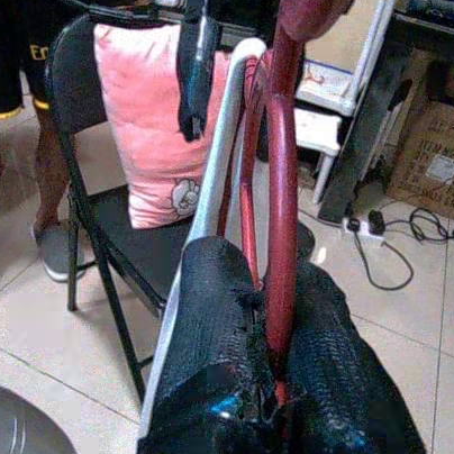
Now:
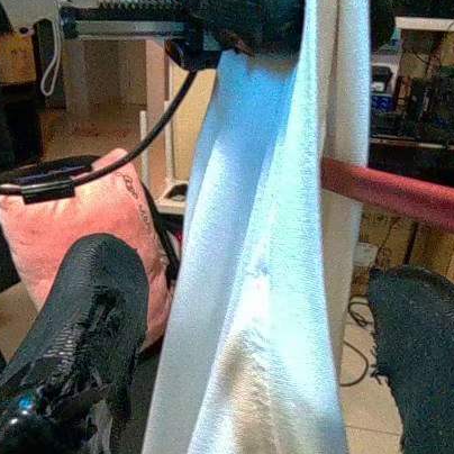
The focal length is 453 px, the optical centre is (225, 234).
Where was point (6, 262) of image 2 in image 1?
[97, 100]
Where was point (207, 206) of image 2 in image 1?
moved
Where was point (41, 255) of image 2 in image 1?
[129, 99]
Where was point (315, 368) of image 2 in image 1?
moved
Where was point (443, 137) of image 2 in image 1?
out of view
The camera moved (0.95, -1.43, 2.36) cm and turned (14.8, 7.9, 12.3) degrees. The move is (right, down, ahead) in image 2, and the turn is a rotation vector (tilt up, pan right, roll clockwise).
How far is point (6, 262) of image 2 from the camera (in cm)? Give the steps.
Match in image 1: (97, 100)
Lens distortion: small
Without the rotation = (97, 100) rotated by (-14.8, -7.9, -12.3) degrees = (18, 254)
Shift in x = 18 - 6 = 12 px
Pixels from centre = 18 - 225 = -207 px
Depth = (focal length * move right - pixels from centre * move ahead) / shift = (453 * 0.95 - (-207) * 2.36) / 12 = (430.35 - (-488.52)) / 12 = 918.87 / 12 = 76.6 cm
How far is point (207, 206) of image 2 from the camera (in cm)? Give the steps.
Match in image 1: it moved, so can't triangulate
Estimated depth ~ 19.2 cm
